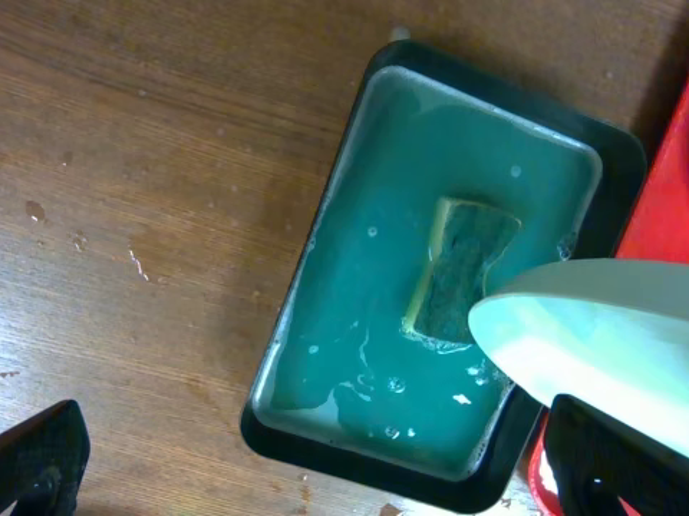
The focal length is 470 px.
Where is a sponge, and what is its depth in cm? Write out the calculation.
Pixel: (460, 273)
Edge pixels: (442, 339), (481, 203)
Apparent span = √((481 - 442)² + (339 - 203)²) = 141 px
Real span ≈ 9.5 cm
Distance = focal length · real span / apparent span = 470 · 9.5 / 141 = 31.7 cm
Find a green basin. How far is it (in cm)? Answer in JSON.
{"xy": [333, 245], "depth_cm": 31.6}
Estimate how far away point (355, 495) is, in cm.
35.2
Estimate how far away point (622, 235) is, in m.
0.32
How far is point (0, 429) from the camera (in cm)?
32.3
